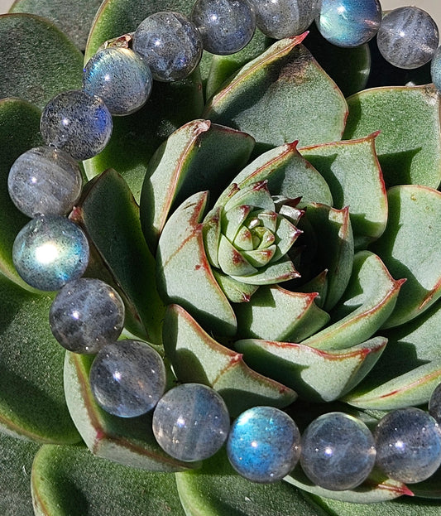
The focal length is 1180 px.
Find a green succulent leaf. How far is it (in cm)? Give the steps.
Pixel: (281, 98)
Edges: (215, 95), (344, 102)
Span in the image = sqrt((344 - 215)^2 + (102 - 95)^2) = 129 px
Real span ≈ 1.5 cm
Distance = focal length * real span / span in the image = 1180 * 1.5 / 129 = 13.7 cm
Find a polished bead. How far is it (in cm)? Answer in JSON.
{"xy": [337, 451], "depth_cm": 12.1}
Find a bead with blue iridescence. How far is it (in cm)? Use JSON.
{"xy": [191, 421], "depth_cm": 12.0}
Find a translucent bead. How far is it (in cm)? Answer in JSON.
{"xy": [127, 378], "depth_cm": 12.0}
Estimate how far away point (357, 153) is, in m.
0.132
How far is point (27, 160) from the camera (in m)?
0.126
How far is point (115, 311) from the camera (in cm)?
12.3
